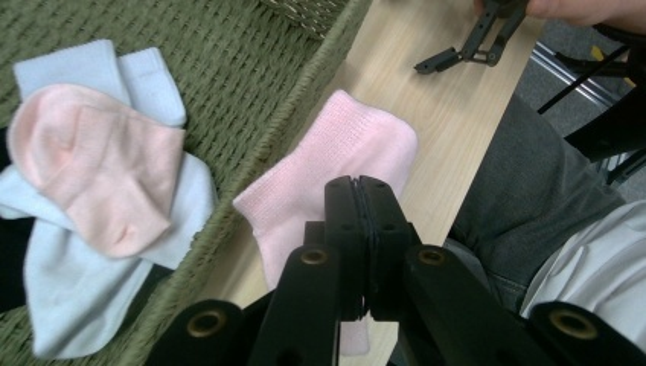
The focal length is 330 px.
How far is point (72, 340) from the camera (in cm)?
20.9
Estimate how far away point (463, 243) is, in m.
0.468
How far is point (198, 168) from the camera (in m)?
0.253
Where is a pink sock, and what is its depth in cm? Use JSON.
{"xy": [98, 156], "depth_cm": 21.2}
